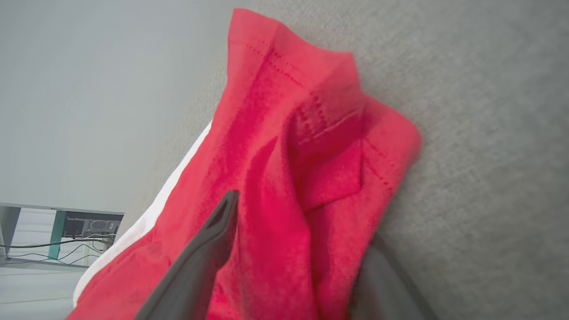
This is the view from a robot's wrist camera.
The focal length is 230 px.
Between pixel column 152, row 144 and pixel column 210, row 9, the one lying at greater depth is pixel column 152, row 144.
Between pixel column 96, row 28 and pixel column 31, row 167, the one lying at greater depth is pixel column 31, row 167.
Between pixel column 167, row 21 and pixel column 103, row 163, the one lying at greater depth is pixel column 103, row 163.
The distance from the camera to pixel column 39, row 32 is 42.0 cm.
The straight-line distance between pixel column 103, row 163 and pixel column 96, row 28 is 40.6 cm.
